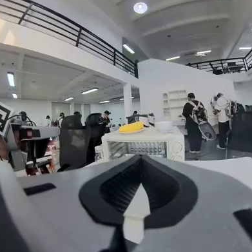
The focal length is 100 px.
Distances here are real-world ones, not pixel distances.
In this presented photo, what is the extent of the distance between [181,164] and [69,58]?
2.676 m

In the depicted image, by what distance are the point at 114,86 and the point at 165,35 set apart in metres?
4.032

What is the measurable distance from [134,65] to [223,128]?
4468 millimetres

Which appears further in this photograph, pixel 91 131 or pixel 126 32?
pixel 126 32

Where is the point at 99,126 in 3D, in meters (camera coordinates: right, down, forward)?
(-0.406, 0.005, 1.500)

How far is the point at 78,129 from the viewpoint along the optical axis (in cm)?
116.6

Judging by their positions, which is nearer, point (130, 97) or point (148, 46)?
point (130, 97)

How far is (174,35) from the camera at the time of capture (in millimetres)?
3389

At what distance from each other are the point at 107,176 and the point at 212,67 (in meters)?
6.060

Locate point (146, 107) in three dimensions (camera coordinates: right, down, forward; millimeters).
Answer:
(860, -802, 4070)

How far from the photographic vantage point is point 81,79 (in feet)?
10.428

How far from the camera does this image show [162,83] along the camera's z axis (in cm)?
349.3

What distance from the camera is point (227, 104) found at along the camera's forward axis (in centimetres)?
158.0

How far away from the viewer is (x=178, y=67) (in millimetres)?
3041

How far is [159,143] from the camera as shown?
0.688m

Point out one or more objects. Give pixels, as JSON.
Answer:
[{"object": "oven", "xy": [143, 143]}]

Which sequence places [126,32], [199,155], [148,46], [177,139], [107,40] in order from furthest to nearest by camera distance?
[148,46], [126,32], [107,40], [199,155], [177,139]

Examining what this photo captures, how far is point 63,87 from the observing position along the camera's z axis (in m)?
3.915
